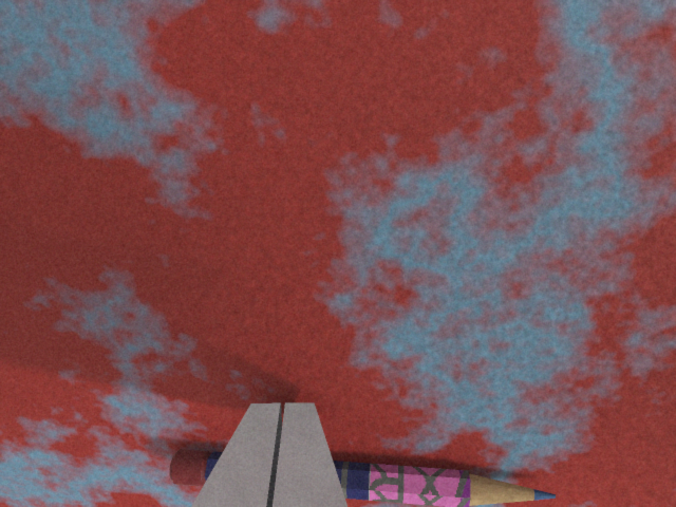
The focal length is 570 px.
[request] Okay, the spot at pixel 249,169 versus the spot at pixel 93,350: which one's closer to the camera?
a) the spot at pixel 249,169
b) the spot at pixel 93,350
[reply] a) the spot at pixel 249,169
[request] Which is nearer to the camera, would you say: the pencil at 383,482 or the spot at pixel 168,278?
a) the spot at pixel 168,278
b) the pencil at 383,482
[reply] a) the spot at pixel 168,278
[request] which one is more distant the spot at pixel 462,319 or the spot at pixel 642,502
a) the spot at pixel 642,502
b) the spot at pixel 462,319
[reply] a) the spot at pixel 642,502
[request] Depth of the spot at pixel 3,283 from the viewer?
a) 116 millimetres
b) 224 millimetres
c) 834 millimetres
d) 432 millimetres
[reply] a) 116 millimetres
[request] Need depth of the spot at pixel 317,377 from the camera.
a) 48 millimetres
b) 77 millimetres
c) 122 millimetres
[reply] c) 122 millimetres
